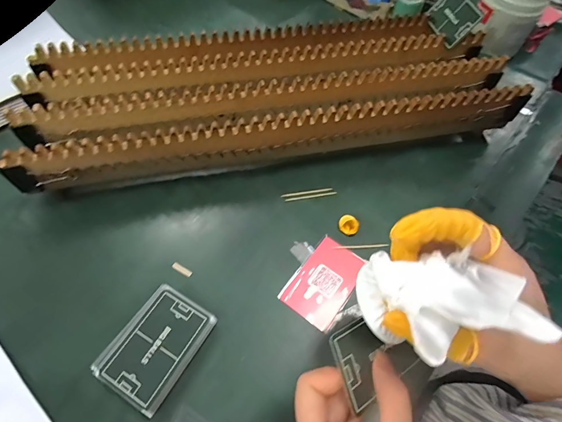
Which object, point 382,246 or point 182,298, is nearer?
point 182,298

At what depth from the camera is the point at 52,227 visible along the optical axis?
35.9 cm

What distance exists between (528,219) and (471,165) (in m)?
1.11

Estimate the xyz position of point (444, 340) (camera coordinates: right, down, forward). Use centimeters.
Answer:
(8.3, 6.5, 16.9)

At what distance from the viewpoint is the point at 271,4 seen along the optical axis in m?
0.59

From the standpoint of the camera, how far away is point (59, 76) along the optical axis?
381 millimetres

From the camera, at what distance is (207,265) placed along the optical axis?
1.148 ft

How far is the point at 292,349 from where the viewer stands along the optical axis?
321mm

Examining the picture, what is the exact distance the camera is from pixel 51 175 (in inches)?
13.69

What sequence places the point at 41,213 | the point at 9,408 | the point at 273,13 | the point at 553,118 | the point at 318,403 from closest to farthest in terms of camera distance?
the point at 318,403 < the point at 9,408 < the point at 41,213 < the point at 553,118 < the point at 273,13

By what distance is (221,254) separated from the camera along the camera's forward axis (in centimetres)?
35.6

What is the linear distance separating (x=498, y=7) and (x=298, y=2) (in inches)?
12.76

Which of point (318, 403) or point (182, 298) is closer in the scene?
point (318, 403)

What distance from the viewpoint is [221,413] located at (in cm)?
28.4

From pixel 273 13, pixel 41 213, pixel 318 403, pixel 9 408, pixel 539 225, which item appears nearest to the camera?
pixel 318 403

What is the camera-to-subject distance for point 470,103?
15.19 inches

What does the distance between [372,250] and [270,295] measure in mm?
119

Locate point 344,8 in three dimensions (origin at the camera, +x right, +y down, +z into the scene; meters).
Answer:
(0.113, -0.360, 0.589)

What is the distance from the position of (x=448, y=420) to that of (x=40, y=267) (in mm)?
407

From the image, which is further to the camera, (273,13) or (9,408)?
(273,13)

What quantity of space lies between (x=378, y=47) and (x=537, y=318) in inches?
14.50

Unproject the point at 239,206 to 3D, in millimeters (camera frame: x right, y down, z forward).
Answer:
(-48, -6, 384)

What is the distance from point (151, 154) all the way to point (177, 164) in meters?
0.03
